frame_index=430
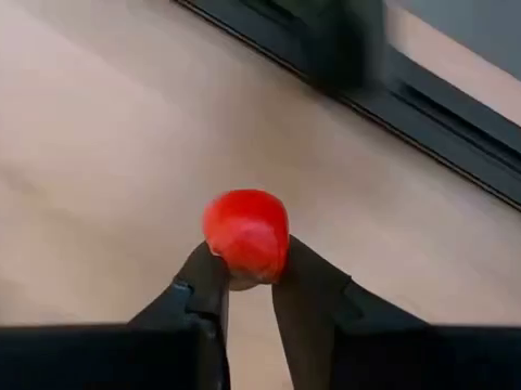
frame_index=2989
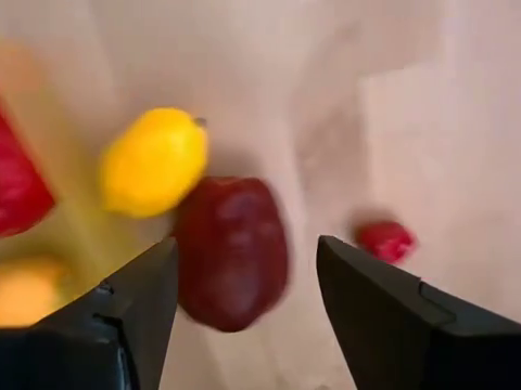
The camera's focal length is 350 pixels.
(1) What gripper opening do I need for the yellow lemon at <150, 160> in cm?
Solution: Around 4.7 centimetres
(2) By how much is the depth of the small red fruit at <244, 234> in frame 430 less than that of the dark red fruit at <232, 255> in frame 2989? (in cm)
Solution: 9.7 centimetres
